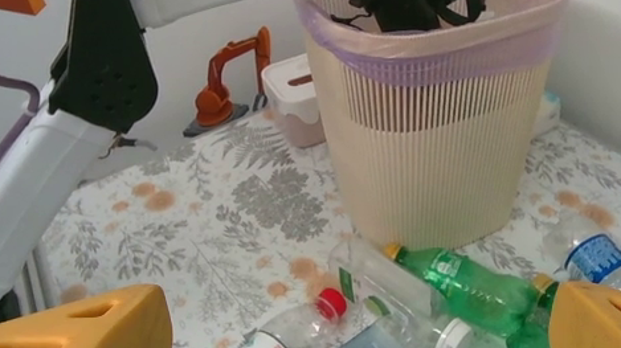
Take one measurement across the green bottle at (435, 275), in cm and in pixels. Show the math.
Real size ≈ 15.2 cm
Edge pixels: (386, 254), (527, 314)
Apparent size = √((527 − 386)² + (314 − 254)²) = 153 px
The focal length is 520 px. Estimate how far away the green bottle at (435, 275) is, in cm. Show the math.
Distance = focal length × real size / apparent size = 520 × 15.2 / 153 = 51.7 cm
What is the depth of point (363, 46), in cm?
42.7
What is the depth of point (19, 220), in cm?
42.0
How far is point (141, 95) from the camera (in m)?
0.399
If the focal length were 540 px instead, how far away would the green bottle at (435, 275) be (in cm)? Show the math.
Distance = focal length × real size / apparent size = 540 × 15.2 / 153 = 53.6 cm
